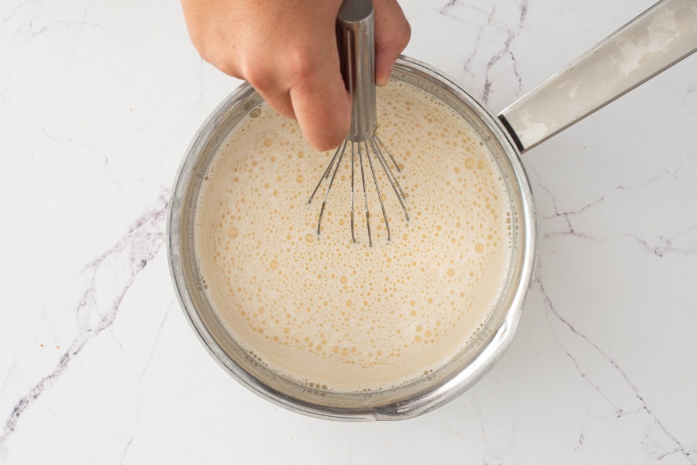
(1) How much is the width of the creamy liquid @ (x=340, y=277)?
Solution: about 16.2 cm
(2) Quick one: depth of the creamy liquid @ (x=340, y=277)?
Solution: about 43.0 cm
